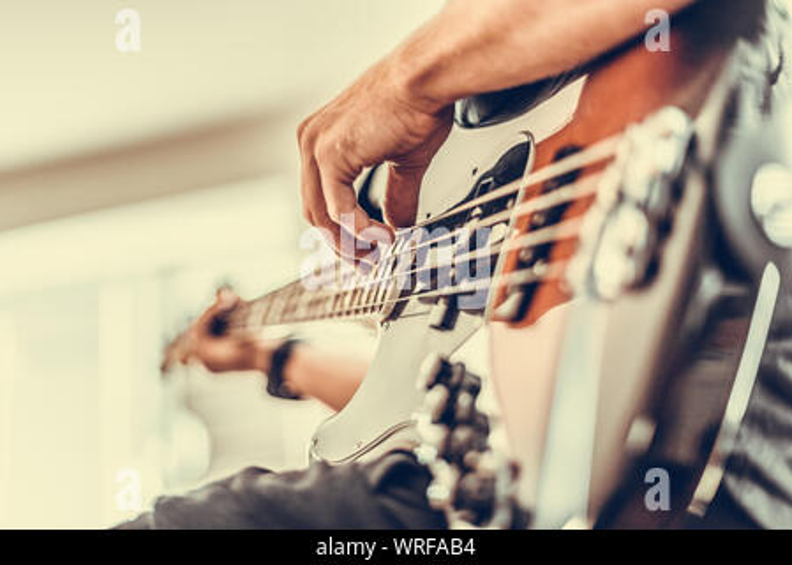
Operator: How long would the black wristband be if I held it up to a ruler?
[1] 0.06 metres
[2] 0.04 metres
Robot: 1
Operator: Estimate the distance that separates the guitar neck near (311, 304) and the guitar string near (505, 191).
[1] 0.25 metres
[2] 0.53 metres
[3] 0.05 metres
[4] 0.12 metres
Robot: 1
